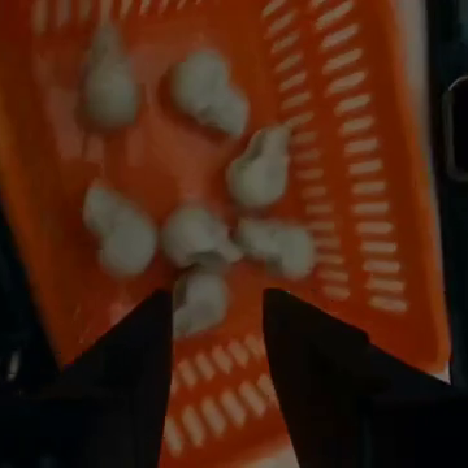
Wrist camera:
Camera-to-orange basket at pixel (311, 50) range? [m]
~0.154 m.
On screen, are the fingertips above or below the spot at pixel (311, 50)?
Below.
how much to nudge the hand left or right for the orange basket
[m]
0.035 m to the right.
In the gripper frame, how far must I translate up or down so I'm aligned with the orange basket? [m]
0.068 m up.
